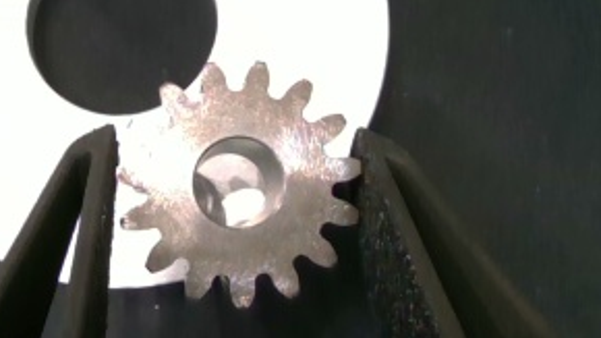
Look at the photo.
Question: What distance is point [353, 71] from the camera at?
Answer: ~17.8 centimeters

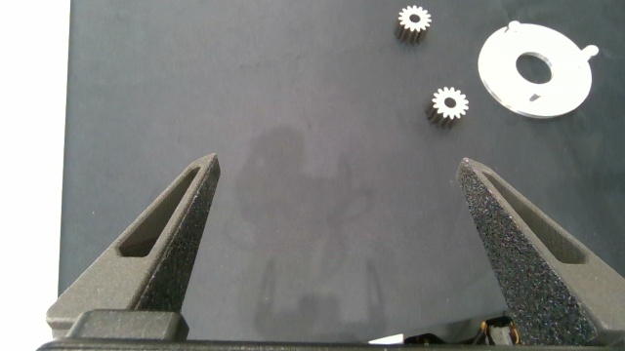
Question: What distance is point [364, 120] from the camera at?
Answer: ~39.0 centimeters

